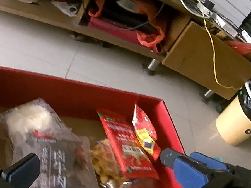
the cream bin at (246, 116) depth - 84.3 cm
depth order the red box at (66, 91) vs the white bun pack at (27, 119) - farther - the red box
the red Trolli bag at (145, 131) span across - 2.9 cm
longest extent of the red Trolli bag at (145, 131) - 8.6 cm
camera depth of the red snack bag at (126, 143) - 29.4 cm
